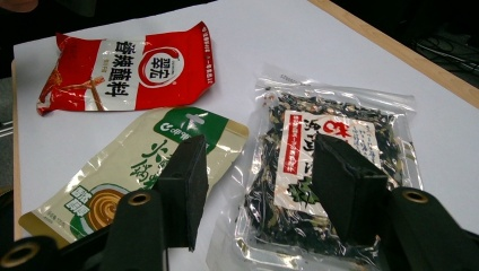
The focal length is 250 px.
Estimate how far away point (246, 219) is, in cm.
20.6
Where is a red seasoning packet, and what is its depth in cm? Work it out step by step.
Position in the image: (125, 75)
Opposite edges: (50, 76), (212, 62)
Size in the image = √((212 − 50)² + (76 − 62)²) = 163 px
Actual size ≈ 19.9 cm
Distance from the camera = focal length × actual size ÷ size in the image = 250 × 19.9 ÷ 163 = 30.5 cm
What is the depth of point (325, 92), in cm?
30.6
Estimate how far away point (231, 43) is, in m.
0.389
